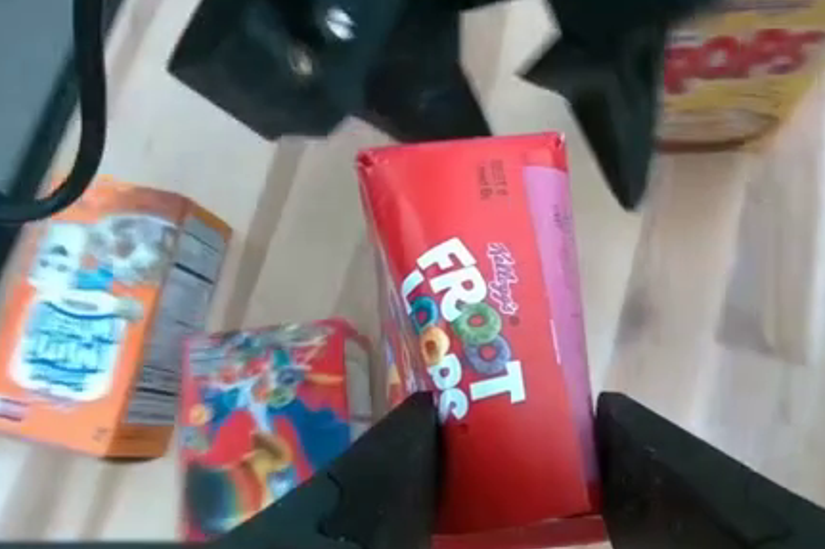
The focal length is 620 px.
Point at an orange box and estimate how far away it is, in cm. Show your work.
Position in the image: (115, 280)
Opposite edges: (64, 444), (141, 187)
Apparent span = √((141 − 64)² + (444 − 187)²) = 268 px
Real span ≈ 11.8 cm
Distance from the camera = focal length × real span / apparent span = 620 × 11.8 / 268 = 27.3 cm
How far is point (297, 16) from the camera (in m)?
0.14
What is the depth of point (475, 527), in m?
0.10
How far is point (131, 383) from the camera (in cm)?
26.7
